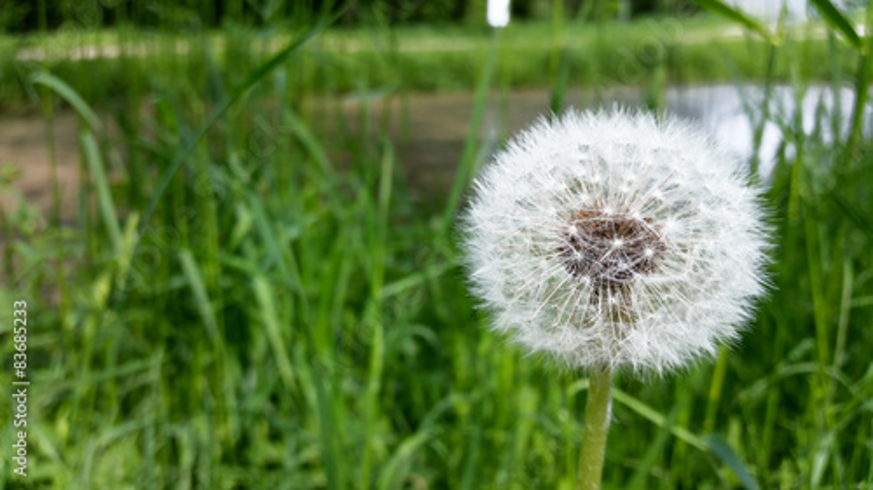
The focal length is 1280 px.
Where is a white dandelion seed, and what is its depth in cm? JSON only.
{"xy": [617, 243], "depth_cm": 21.0}
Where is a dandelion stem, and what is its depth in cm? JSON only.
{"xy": [596, 429], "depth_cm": 19.9}
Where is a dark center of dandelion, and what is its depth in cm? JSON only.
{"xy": [610, 248], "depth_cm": 21.0}
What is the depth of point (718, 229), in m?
0.22
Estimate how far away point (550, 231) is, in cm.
21.6
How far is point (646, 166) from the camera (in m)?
0.22
